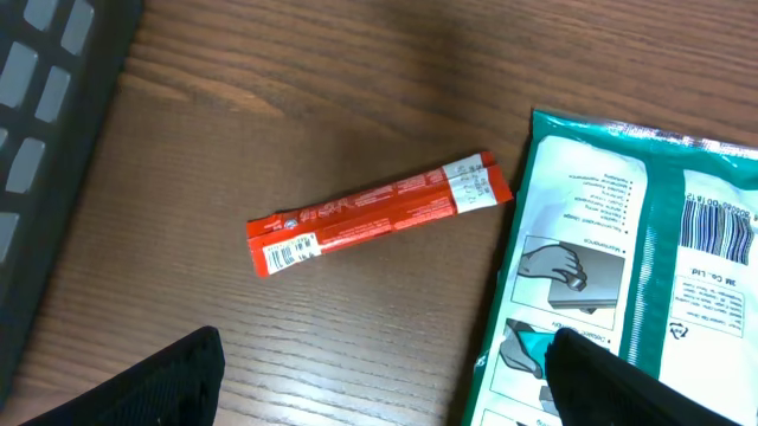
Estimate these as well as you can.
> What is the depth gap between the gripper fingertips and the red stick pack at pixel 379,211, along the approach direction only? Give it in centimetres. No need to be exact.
14 cm
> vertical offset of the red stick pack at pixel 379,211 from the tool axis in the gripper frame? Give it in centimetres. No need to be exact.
3 cm down
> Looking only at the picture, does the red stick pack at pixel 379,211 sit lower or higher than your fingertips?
higher
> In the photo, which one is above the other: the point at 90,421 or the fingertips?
the fingertips
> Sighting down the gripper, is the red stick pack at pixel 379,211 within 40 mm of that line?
yes
